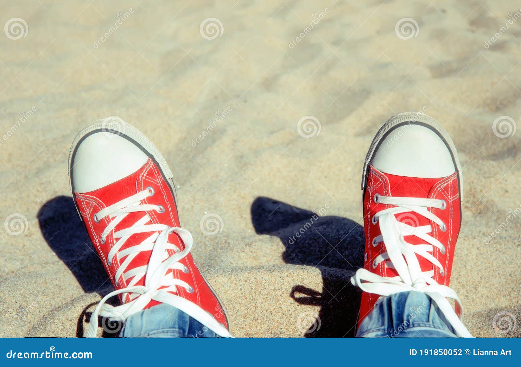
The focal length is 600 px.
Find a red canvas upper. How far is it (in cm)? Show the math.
Pixel: (157, 218)
Edges: (105, 186), (227, 327)
Span in pixels = sqrt((227 - 105)^2 + (327 - 186)^2) = 186 px
Actual span: about 19.2 cm
Depth = focal length * actual span / span in pixels = 600 * 19.2 / 186 = 61.9 cm
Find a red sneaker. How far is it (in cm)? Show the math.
Pixel: (410, 213)
Edges: (410, 290), (412, 112)
Span in pixels = sqrt((412 - 410)^2 + (290 - 112)^2) = 178 px
Actual span: about 17.9 cm
Depth = focal length * actual span / span in pixels = 600 * 17.9 / 178 = 60.3 cm
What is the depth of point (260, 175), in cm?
71.2
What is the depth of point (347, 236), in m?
0.645
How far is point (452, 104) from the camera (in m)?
0.783
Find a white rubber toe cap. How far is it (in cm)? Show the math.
Pixel: (414, 154)
Edges: (376, 149), (451, 158)
Span in pixels = sqrt((451 - 376)^2 + (158 - 149)^2) = 76 px
Actual span: about 7.8 cm
Depth = focal length * actual span / span in pixels = 600 * 7.8 / 76 = 61.6 cm
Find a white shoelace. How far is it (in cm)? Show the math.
Pixel: (150, 269)
Edges: (122, 200), (221, 335)
Span in pixels = sqrt((221 - 122)^2 + (335 - 200)^2) = 167 px
Actual span: about 15.5 cm
Depth = focal length * actual span / span in pixels = 600 * 15.5 / 167 = 55.7 cm
